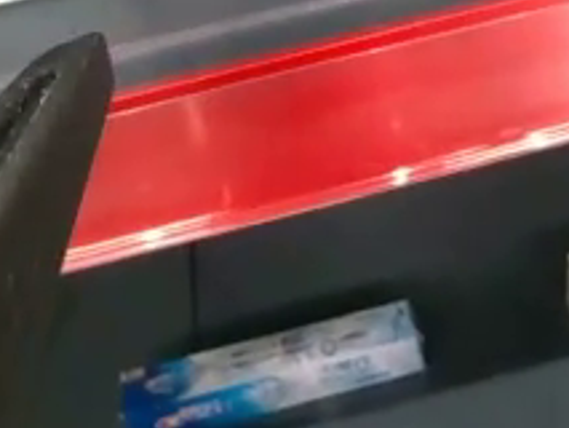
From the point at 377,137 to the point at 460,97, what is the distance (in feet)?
0.08

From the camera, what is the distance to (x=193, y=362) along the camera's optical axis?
1.965ft

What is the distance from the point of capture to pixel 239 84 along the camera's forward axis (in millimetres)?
211

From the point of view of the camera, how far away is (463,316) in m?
0.61

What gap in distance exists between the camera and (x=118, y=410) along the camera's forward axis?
0.63 meters

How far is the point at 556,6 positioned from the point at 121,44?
10.8 cm

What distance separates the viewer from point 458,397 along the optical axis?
57.6cm

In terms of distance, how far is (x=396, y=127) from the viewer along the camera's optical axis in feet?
0.71

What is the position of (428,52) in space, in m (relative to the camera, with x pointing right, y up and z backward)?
(0.036, 0.040, -0.208)

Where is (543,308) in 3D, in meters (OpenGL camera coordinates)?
(0.182, -0.066, -0.598)

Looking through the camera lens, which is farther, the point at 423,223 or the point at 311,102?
the point at 423,223

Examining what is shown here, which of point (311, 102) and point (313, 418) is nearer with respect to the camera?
point (311, 102)

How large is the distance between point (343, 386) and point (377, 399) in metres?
0.03

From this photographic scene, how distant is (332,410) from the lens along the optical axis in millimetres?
590

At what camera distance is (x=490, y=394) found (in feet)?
1.88

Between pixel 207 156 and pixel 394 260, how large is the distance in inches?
17.43

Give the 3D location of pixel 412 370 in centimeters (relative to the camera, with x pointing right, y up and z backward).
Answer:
(8.9, -10.3, -58.9)

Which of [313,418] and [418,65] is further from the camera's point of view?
[313,418]

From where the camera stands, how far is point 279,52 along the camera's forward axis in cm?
21.1
